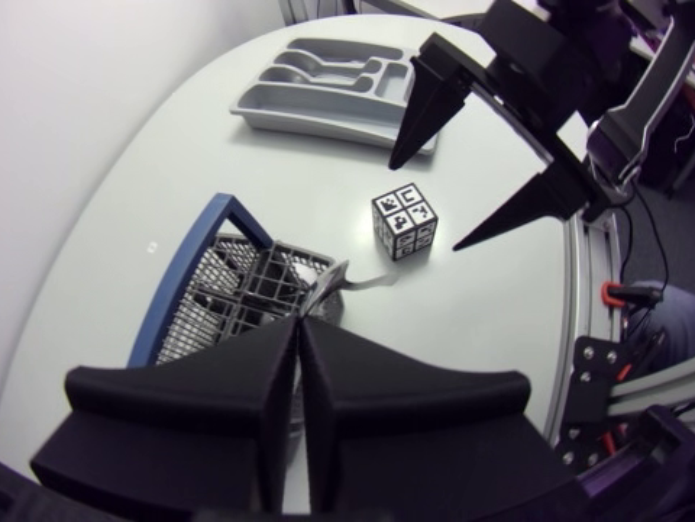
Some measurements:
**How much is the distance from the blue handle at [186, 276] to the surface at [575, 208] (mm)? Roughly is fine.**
243 mm

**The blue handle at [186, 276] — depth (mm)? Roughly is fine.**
193 mm

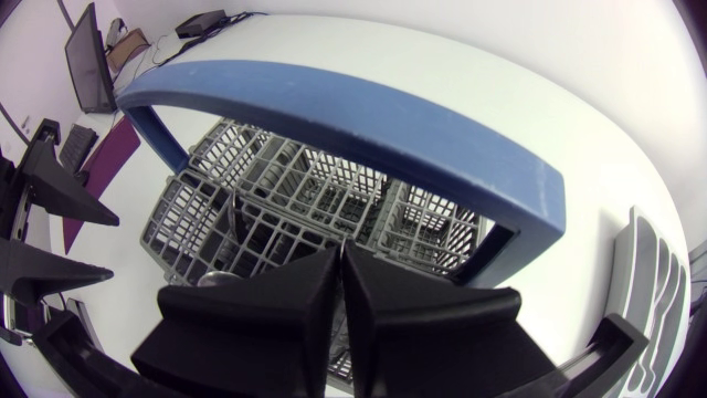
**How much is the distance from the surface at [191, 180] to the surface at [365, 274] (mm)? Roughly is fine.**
167 mm

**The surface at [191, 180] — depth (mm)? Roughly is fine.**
172 mm

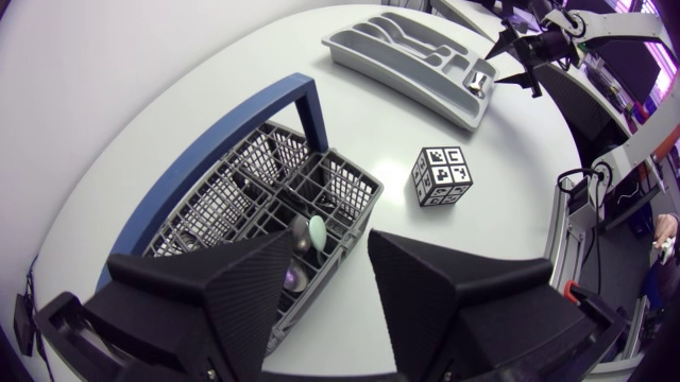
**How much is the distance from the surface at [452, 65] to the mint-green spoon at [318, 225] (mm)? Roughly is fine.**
524 mm

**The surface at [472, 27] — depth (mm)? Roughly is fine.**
740 mm

